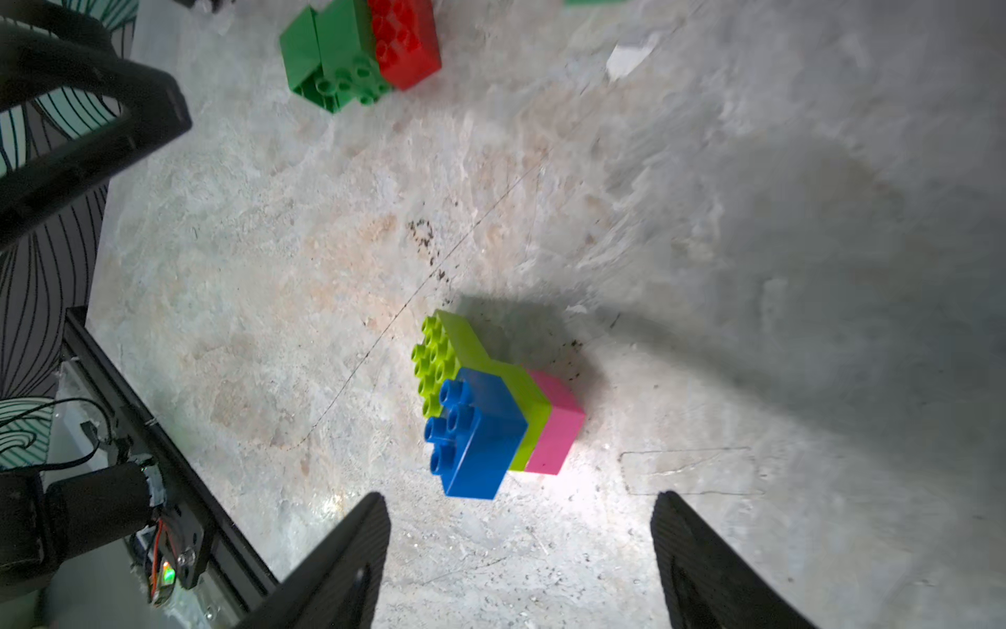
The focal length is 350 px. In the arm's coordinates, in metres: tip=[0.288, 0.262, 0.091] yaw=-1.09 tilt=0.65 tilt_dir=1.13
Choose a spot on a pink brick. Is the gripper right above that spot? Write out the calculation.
Pink brick: pixel (567, 415)
Where the gripper would land: (579, 438)
Offset right in the picture: about -0.003 m
Offset up in the picture: about 0.010 m
Picture right, in the arm's axes = (cos(yaw), sin(yaw)) = (cos(-1.09), sin(-1.09)) = (0.462, -0.887)
Picture up, in the arm's axes = (-sin(yaw), cos(yaw)) = (0.887, 0.462)
Move = offset right * picture right + offset up * picture up = -0.003 * (0.462, -0.887) + 0.010 * (0.887, 0.462) = (0.007, 0.007) m
Goal = tip + move = (0.288, 0.262) + (0.007, 0.007) = (0.295, 0.269) m
Length of the move = sqrt(0.007^2 + 0.007^2) = 0.010 m
Lined up (within 0.02 m)? 0.010 < 0.02, so yes
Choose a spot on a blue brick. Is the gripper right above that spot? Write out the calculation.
Blue brick: pixel (477, 435)
Where the gripper would land: (579, 438)
Offset right in the picture: about -0.022 m
Offset up in the picture: about 0.012 m
Picture right, in the arm's axes = (cos(yaw), sin(yaw)) = (cos(-1.09), sin(-1.09)) = (0.462, -0.887)
Picture up, in the arm's axes = (-sin(yaw), cos(yaw)) = (0.887, 0.462)
Move = offset right * picture right + offset up * picture up = -0.022 * (0.462, -0.887) + 0.012 * (0.887, 0.462) = (0.000, 0.025) m
Goal = tip + move = (0.288, 0.262) + (0.000, 0.025) = (0.288, 0.287) m
Length of the move = sqrt(0.000^2 + 0.025^2) = 0.025 m
Lined up (within 0.02 m)? 0.025 >= 0.02, so no
